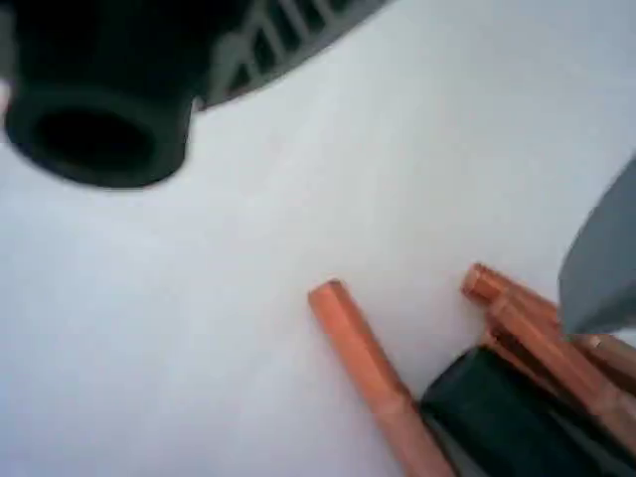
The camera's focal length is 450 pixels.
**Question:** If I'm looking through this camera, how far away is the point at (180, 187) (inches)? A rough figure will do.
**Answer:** 9 in

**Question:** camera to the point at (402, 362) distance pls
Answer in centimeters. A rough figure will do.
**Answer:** 24 cm

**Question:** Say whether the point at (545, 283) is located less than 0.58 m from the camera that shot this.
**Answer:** Yes

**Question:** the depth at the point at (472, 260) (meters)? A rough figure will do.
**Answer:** 0.23 m

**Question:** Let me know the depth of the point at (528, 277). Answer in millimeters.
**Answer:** 234 mm

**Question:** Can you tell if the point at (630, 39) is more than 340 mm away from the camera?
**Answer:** No

